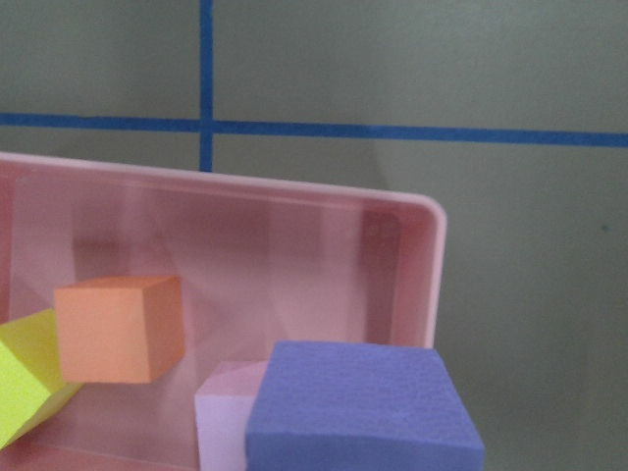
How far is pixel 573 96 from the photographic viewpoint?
12.44 inches

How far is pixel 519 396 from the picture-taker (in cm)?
33.4

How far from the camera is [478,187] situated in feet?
1.07

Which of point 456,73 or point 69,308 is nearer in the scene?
point 69,308

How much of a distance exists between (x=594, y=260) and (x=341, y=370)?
25.9 cm

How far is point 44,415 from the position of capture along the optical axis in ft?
1.09

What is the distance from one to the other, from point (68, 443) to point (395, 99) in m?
0.37

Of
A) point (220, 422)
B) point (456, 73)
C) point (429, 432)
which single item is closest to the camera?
point (429, 432)

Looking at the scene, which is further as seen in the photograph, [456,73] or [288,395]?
[456,73]

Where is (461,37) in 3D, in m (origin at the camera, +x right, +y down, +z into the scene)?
(0.104, -0.139, 0.319)

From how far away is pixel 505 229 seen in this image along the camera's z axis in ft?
1.07

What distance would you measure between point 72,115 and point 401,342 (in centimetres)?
30.0

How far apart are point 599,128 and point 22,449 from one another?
50.2cm

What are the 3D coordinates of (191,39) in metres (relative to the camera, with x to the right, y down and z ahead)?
(-0.091, -0.144, 0.336)

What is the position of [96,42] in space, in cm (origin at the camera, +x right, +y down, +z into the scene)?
(-16.5, -14.5, 34.2)

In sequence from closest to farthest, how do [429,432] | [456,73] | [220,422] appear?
[429,432] → [220,422] → [456,73]

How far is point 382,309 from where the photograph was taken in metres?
0.33

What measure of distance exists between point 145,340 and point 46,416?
5.07 inches

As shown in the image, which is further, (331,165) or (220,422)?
(331,165)

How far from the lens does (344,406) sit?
0.426 feet

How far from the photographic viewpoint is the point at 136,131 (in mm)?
345

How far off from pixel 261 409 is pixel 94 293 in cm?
20.5

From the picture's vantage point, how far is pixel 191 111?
0.34 meters
